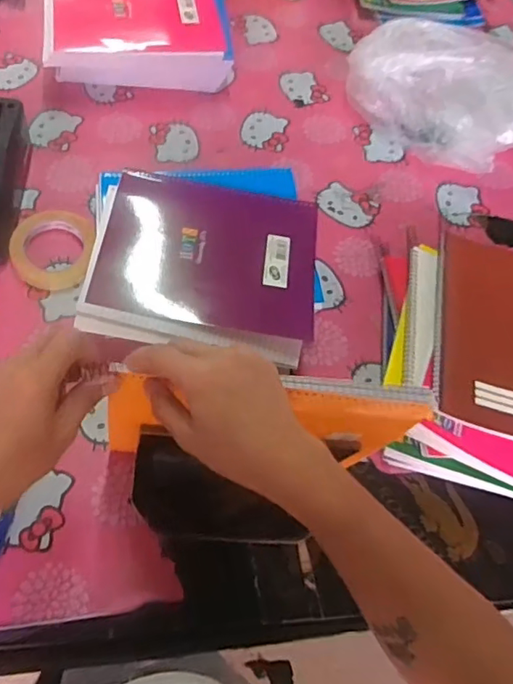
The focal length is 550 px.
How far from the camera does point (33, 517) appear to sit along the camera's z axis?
54.5 centimetres

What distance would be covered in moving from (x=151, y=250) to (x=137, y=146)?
0.756ft

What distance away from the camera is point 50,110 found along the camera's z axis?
2.475ft

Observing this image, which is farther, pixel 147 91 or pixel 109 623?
pixel 147 91

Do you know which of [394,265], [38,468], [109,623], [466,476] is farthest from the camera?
[394,265]

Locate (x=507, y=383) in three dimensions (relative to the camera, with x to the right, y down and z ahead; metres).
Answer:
(0.275, 0.040, 0.680)

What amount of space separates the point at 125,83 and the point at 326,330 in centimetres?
50.8

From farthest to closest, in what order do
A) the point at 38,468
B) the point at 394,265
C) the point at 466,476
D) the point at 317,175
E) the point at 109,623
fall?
1. the point at 317,175
2. the point at 394,265
3. the point at 466,476
4. the point at 109,623
5. the point at 38,468

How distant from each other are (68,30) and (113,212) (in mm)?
320

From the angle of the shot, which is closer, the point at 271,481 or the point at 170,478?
the point at 271,481

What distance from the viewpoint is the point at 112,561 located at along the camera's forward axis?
54.9 cm

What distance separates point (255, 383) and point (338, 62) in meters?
0.77

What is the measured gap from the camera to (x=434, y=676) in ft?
1.29

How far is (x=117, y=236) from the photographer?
0.63 metres

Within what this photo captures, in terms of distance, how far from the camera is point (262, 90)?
86.4 cm

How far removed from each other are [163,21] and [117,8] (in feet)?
0.25

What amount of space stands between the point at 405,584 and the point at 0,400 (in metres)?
0.28

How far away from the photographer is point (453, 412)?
651 millimetres

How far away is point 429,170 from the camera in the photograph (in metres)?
0.86

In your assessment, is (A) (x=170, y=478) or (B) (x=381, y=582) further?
(A) (x=170, y=478)

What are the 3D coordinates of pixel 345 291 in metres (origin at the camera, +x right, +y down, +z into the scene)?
(0.112, -0.071, 0.740)

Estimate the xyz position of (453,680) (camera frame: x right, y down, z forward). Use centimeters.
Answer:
(11.5, 20.3, 38.7)

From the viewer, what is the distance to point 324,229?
78.5 cm
